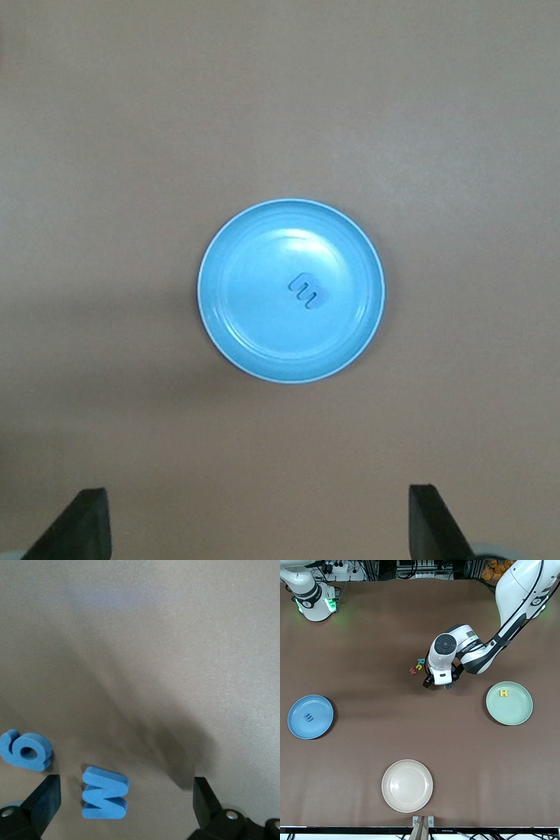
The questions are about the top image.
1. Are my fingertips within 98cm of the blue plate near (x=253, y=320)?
yes
